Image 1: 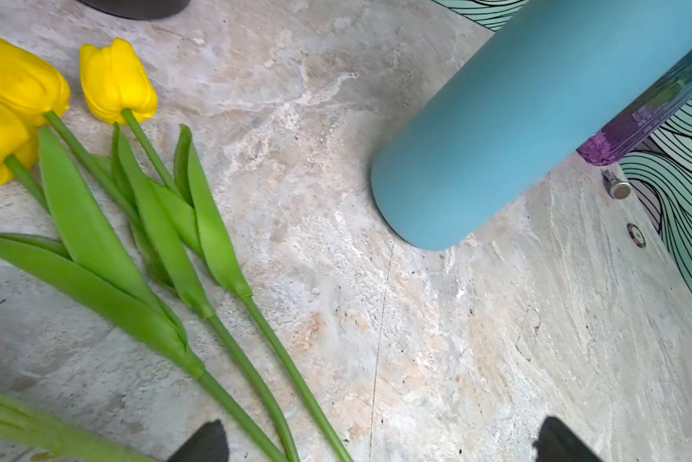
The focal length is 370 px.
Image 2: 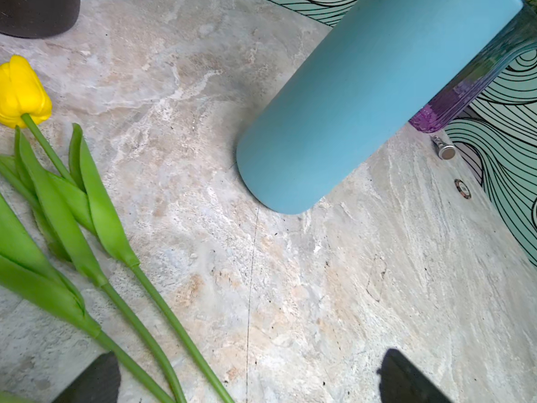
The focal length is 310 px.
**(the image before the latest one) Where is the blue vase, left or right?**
Right.

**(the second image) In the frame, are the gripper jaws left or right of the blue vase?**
Left.

